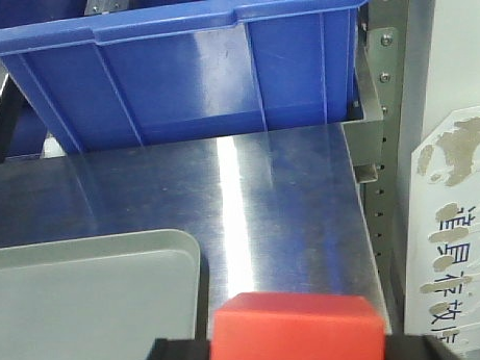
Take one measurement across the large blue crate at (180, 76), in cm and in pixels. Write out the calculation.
Actual size ~ 31.4 cm
Endpoints: (11, 76), (352, 76)
Apparent size = 352 - 11 = 341 px
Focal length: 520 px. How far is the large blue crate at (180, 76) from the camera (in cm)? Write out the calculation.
Depth = focal length * actual size / apparent size = 520 * 31.4 / 341 = 47.9 cm
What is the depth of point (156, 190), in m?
0.48
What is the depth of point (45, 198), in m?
0.49
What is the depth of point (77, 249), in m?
0.42
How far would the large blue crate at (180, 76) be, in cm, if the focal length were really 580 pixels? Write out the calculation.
Depth = focal length * actual size / apparent size = 580 * 31.4 / 341 = 53.4 cm
